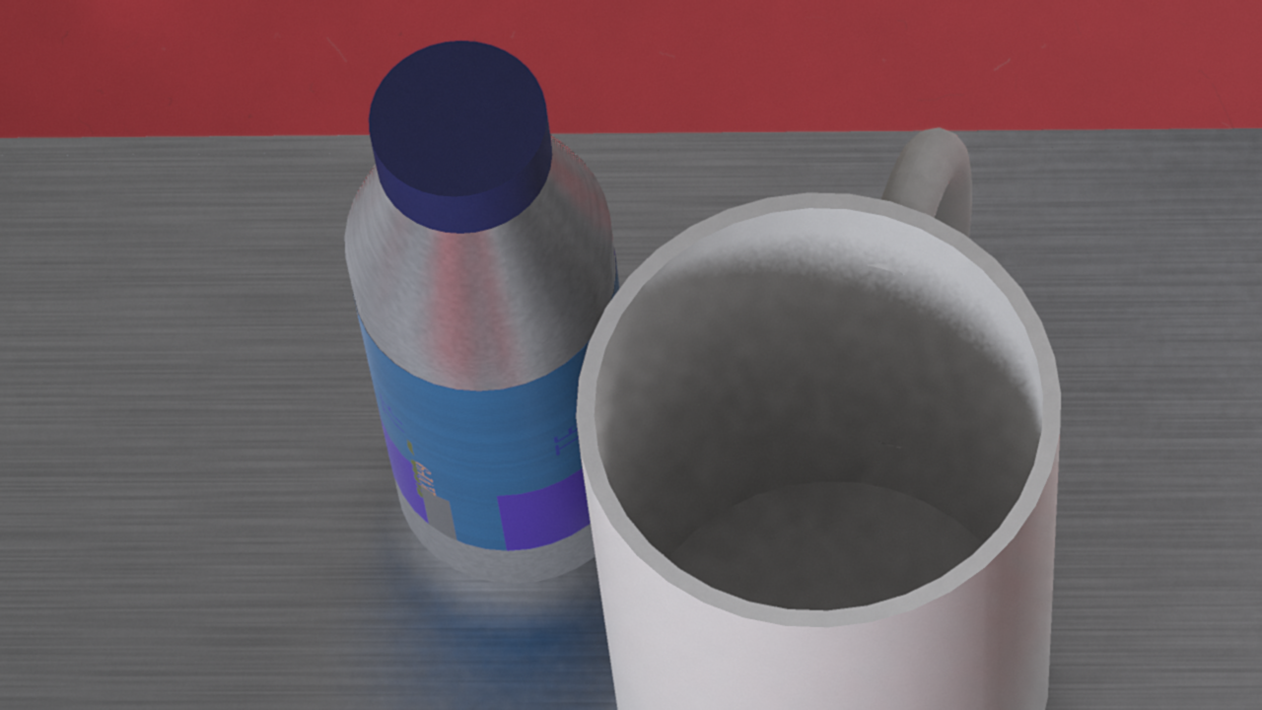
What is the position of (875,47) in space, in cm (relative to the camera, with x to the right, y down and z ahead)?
(6.0, -7.6, 127.4)

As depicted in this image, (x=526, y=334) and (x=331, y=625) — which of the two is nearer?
(x=526, y=334)

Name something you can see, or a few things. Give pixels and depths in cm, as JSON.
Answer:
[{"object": "bottle", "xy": [480, 309], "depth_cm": 87.8}]

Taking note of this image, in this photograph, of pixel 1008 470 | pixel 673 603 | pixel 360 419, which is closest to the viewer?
pixel 673 603

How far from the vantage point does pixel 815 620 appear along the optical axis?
841 millimetres

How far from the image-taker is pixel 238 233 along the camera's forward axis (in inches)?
39.68

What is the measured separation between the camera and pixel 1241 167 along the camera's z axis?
1.002 metres

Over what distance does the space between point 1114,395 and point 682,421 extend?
0.100m

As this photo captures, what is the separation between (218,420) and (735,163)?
11.3 centimetres

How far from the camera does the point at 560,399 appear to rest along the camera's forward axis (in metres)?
0.909

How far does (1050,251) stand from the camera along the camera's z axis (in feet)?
3.269

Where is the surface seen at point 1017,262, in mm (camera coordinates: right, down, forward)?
(75, -18, 996)

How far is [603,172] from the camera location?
1010mm

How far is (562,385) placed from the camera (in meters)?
0.905

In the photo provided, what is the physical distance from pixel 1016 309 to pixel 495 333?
90 millimetres

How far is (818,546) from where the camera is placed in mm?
966

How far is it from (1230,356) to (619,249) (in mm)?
120
